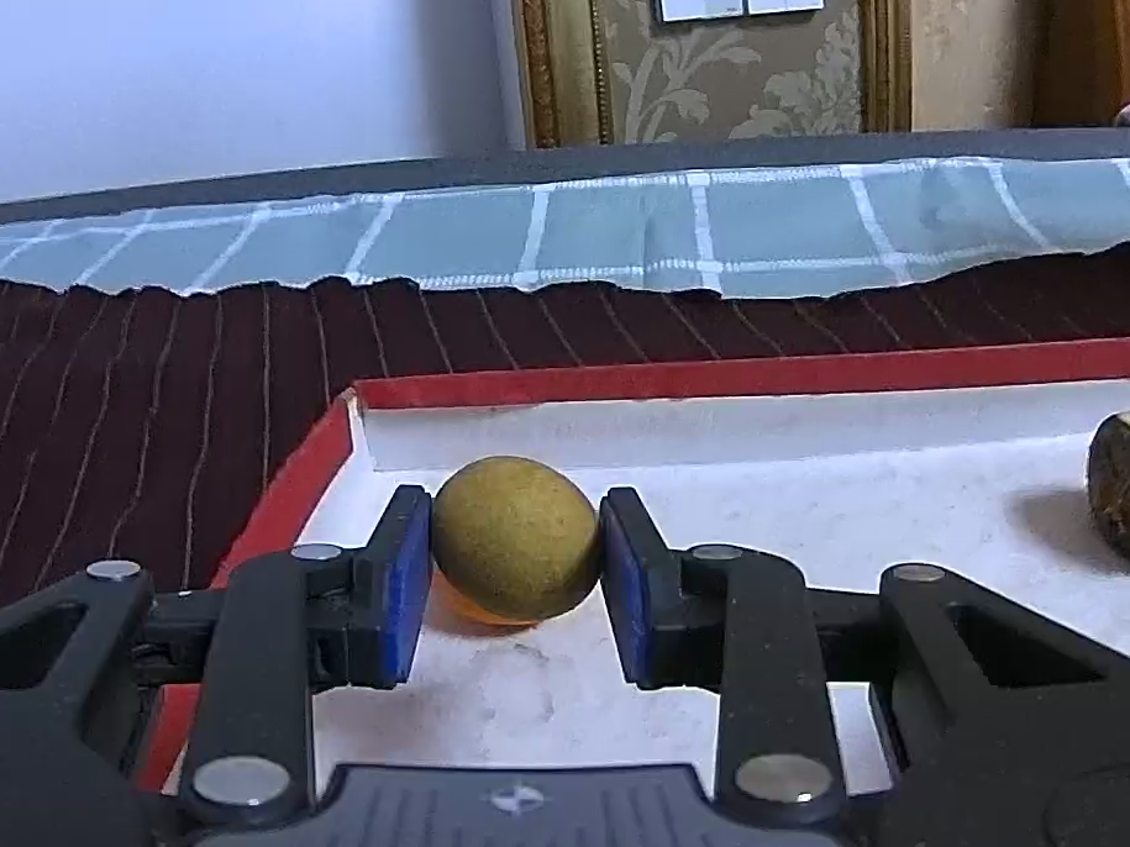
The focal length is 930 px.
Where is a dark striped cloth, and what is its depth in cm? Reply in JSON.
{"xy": [31, 405], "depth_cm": 36.2}
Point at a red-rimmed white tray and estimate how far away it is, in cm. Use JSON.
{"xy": [772, 387], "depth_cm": 27.8}
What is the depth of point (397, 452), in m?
0.292
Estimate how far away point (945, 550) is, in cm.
23.3
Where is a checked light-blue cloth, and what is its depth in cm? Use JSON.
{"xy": [648, 232], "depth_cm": 47.7}
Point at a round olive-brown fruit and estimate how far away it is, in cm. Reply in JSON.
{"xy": [515, 537], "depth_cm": 13.7}
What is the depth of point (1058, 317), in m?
0.341
